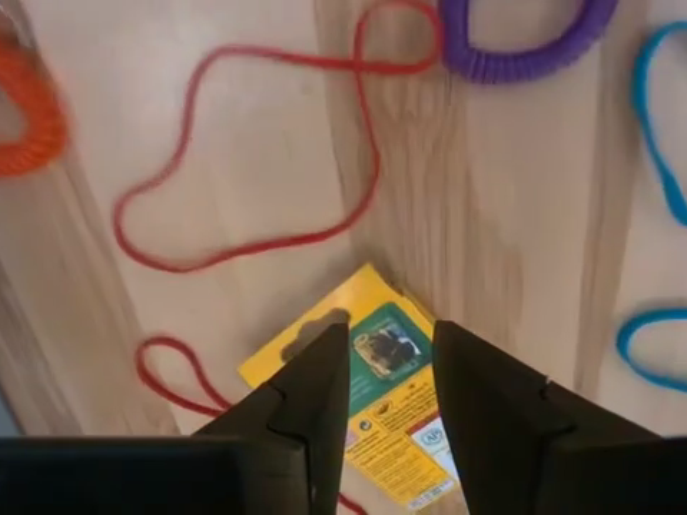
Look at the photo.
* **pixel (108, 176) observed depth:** 16.4 centimetres
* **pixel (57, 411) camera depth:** 20.4 centimetres
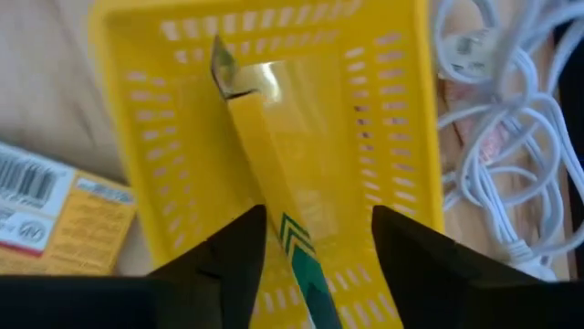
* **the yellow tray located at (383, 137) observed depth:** 14.1 centimetres
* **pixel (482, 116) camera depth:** 15.9 centimetres
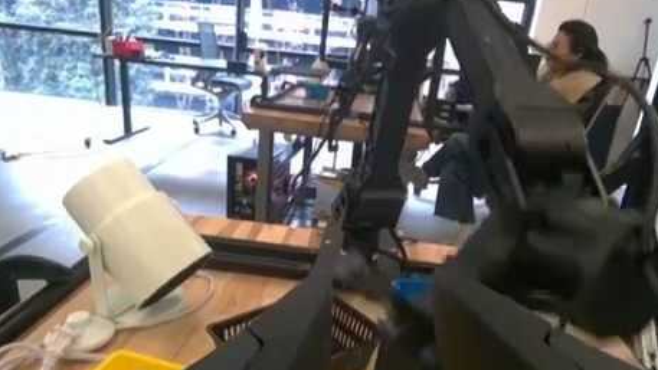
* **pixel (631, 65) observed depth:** 354.4 centimetres
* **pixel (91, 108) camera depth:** 461.7 centimetres
